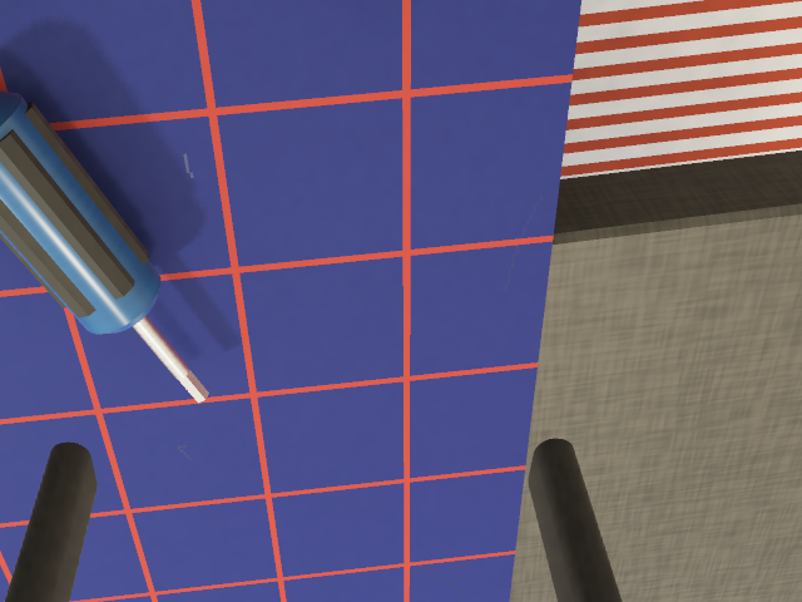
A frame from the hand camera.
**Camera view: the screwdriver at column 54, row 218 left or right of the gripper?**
left

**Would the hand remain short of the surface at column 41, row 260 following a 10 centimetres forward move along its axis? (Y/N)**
N

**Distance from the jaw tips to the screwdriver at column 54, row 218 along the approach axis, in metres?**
about 0.067 metres

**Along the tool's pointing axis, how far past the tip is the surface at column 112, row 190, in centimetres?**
about 9.0 centimetres

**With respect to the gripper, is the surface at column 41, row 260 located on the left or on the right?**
left

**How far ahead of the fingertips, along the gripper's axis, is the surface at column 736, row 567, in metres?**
about 0.107 metres

